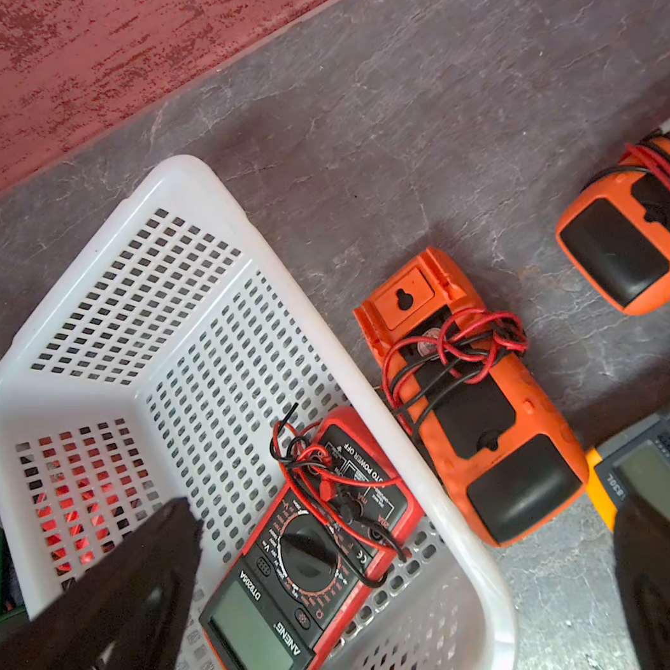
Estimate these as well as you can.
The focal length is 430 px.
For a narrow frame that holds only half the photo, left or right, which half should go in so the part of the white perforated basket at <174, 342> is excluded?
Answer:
right
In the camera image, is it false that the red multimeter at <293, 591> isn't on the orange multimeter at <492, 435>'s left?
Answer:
yes
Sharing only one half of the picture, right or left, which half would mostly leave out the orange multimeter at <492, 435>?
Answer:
left
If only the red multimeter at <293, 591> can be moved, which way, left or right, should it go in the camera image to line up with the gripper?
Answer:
right
